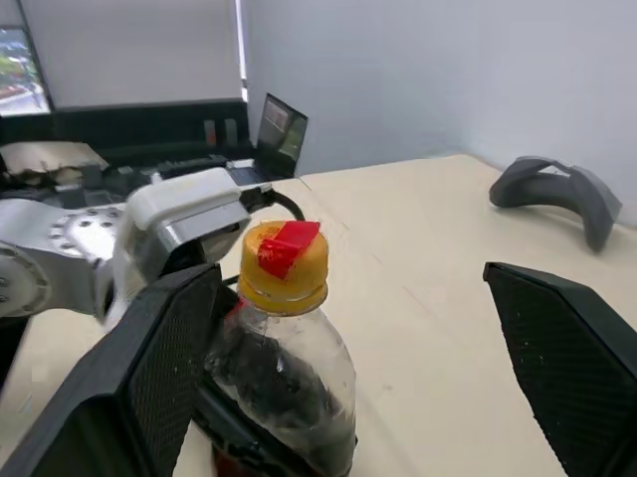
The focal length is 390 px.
Could you estimate how far the point at [321, 325] is from the camera (centimeters)? Format: JSON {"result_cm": 13.9}
Could you estimate how far the point at [580, 341] is from the camera (centimeters)? Format: JSON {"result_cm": 6.7}
Could you estimate how far the point at [96, 304] is from the camera (centimeters)? Format: JSON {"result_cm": 22.2}
Could you estimate how far the point at [350, 415] is from the camera (centimeters)? Format: JSON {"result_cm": 16.1}
Could you estimate how far the point at [279, 424] is from the camera (centimeters)? Format: JSON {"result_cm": 14.3}
